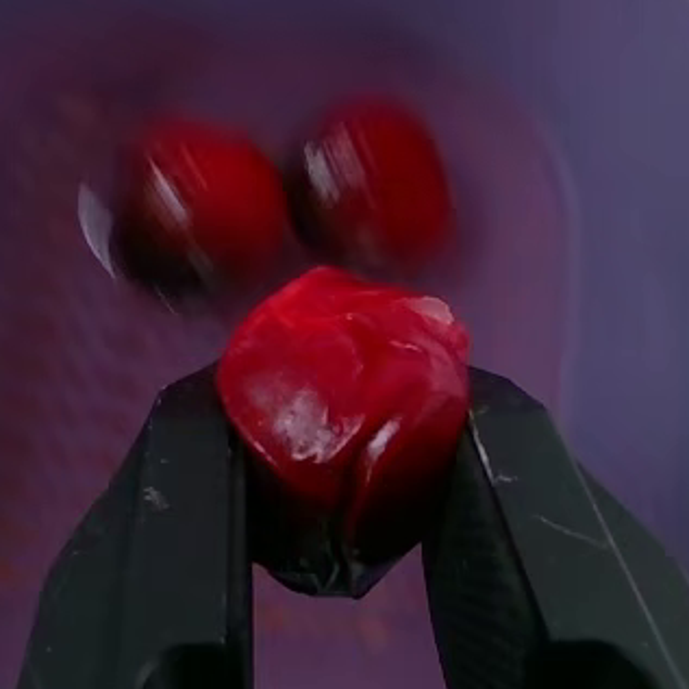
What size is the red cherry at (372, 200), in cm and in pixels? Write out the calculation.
Actual size ≈ 3.3 cm
Edge pixels: (372, 98), (372, 266)
Apparent size = 266 − 98 = 168 px
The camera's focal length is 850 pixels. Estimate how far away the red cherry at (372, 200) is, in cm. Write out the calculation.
Distance = focal length × actual size / apparent size = 850 × 3.3 / 168 = 16.7 cm
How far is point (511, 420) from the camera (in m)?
0.074
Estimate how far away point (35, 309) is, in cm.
18.3
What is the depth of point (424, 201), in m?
0.167
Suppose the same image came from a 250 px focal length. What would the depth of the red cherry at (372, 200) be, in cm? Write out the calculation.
Distance = focal length × actual size / apparent size = 250 × 3.3 / 168 = 4.9 cm
